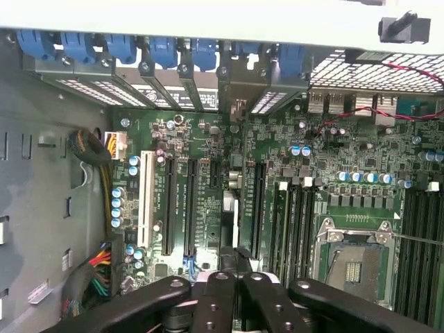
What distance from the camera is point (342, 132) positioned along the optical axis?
239 millimetres

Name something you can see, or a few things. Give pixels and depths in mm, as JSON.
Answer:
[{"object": "empty CPU socket", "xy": [354, 261], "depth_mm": 257}, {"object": "gpu", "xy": [230, 208], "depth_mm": 189}]

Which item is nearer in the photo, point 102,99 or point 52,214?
point 52,214

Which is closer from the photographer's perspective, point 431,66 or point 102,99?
point 431,66

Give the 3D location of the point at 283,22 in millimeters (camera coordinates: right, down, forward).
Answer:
(23, -54, 100)

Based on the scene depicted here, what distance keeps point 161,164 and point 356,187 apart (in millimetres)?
182

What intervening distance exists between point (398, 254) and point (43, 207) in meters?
0.30

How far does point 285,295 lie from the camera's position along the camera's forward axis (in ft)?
0.30

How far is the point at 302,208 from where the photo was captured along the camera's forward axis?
25.2 centimetres

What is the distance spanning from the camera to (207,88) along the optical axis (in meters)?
0.17

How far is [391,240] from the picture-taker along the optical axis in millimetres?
257

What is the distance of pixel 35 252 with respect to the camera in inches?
6.41

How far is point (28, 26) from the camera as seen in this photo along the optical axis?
101mm

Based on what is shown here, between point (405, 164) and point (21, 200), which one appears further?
point (405, 164)

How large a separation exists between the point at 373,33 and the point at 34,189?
187 millimetres

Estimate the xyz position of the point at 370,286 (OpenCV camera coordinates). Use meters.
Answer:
(0.143, 0.111, 0.258)

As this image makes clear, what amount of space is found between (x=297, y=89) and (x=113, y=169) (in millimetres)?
180

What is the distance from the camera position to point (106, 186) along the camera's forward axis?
0.25m
